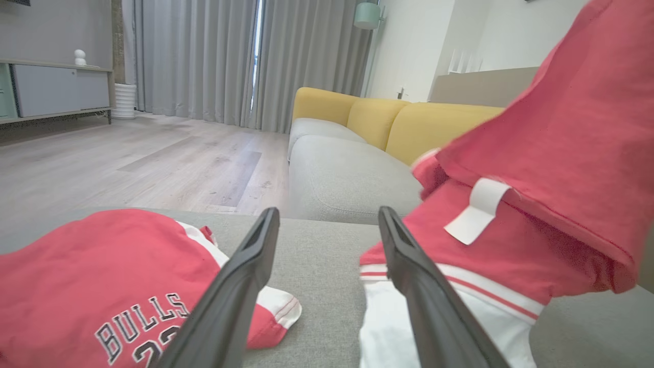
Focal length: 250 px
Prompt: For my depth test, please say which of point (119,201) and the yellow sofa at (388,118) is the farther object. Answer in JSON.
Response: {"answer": "yellow sofa at (388,118)"}

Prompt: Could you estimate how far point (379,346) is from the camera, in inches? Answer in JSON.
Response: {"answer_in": 8}

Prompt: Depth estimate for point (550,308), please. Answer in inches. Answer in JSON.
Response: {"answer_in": 12}

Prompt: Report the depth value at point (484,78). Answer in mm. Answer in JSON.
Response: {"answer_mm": 1319}

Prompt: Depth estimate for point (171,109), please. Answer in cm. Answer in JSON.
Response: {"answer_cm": 325}

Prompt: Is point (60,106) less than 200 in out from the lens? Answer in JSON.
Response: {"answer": true}

